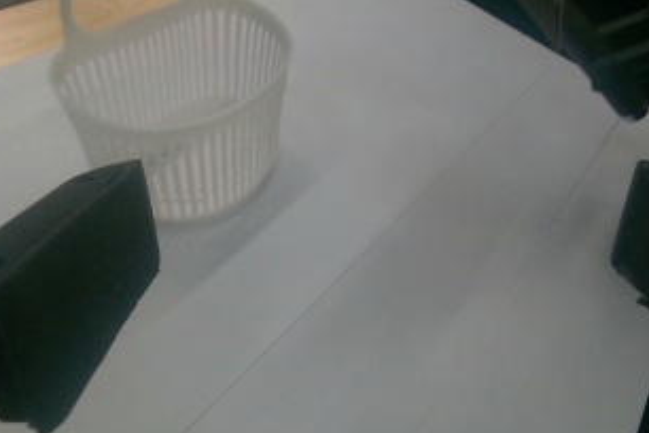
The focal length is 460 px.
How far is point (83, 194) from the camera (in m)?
0.07
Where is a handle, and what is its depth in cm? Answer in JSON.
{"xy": [73, 35], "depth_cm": 23.7}
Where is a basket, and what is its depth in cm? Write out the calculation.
Position in the image: (166, 81)
Edges: (170, 5), (170, 219)
Size in the image = 219 - 5 = 214 px
Actual size ≈ 13.2 cm
Depth = focal length · actual size / size in the image = 460 · 13.2 / 214 = 28.4 cm
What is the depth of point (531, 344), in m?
0.30
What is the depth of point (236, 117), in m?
0.24
